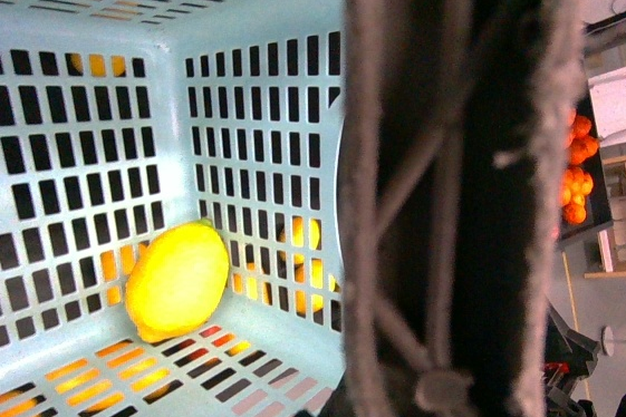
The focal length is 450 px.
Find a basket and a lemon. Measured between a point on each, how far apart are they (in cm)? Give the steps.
Basket: pixel (170, 88), depth ≈ 31.9 cm
Lemon: pixel (176, 280), depth ≈ 31.7 cm
Difference in the image plane ≈ 13.8 cm
Depth difference = 31.9 - 31.7 = 0.2 cm
Total distance = √(difference in the image plane² + depth difference²) = √(13.8² + 0.2²) = 13.8 cm
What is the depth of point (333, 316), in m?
0.300
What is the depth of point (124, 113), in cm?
30.0
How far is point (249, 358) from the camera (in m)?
0.309
